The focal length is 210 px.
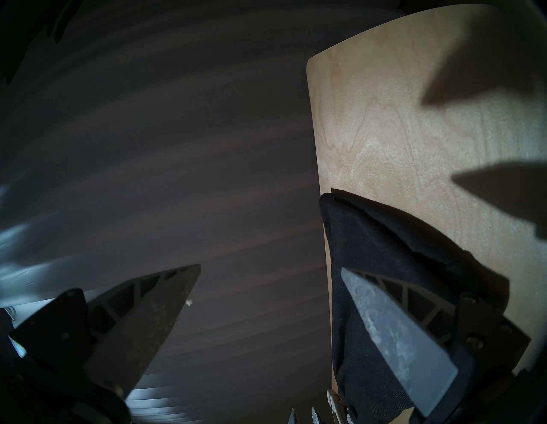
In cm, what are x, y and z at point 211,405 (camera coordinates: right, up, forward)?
(-53.5, -176.7, 158.1)

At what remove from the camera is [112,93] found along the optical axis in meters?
0.604

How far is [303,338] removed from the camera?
1.377 metres

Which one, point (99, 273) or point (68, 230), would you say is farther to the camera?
point (99, 273)

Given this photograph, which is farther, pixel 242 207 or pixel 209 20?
pixel 242 207

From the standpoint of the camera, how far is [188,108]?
0.684 metres

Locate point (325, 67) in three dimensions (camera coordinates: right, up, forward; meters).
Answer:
(0.066, 0.171, 0.229)

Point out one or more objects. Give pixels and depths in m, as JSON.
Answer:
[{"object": "black pants", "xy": [385, 251], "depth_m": 0.180}]

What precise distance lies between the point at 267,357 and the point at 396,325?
65.12 inches

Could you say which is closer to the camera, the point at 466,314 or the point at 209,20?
the point at 466,314

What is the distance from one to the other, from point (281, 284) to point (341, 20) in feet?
4.037

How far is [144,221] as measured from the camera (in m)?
0.814

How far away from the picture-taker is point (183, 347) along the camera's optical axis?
116.8 cm

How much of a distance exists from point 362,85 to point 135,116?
2.479ft

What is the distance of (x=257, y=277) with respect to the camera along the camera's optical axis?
1.066 meters

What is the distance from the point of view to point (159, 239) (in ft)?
2.827

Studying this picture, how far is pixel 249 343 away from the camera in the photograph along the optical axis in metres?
1.272

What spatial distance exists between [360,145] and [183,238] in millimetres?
840
